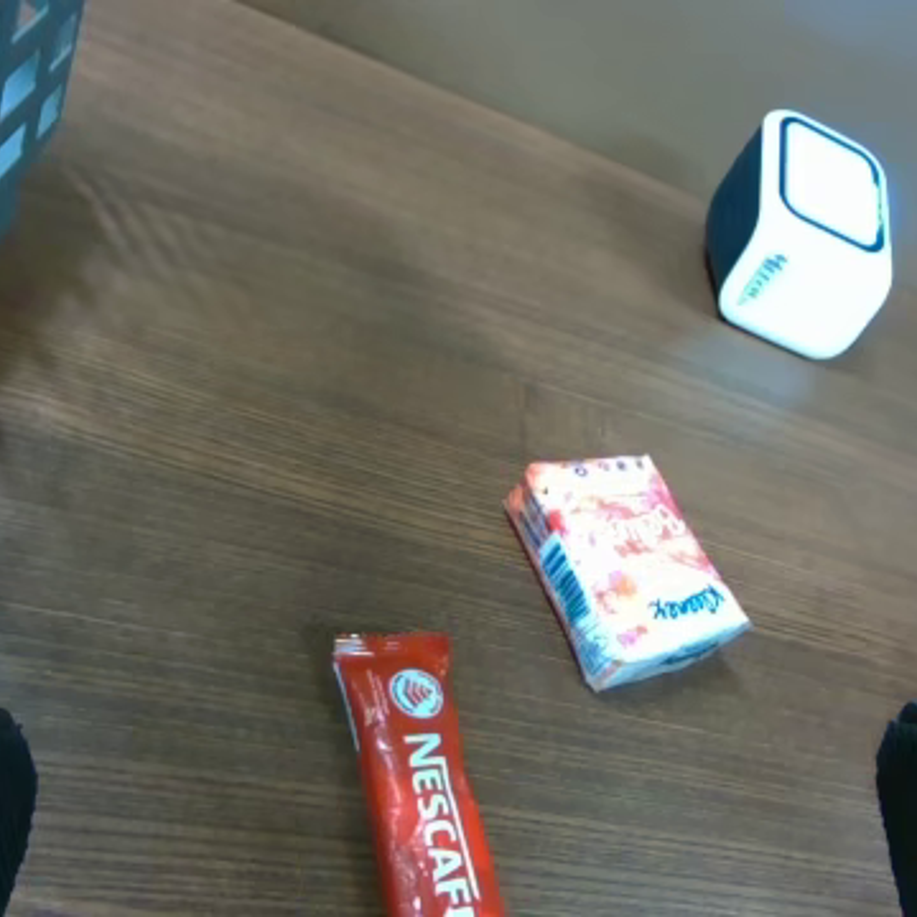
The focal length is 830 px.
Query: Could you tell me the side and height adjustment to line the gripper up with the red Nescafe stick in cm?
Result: The offset is 1 cm to the left and 9 cm down.
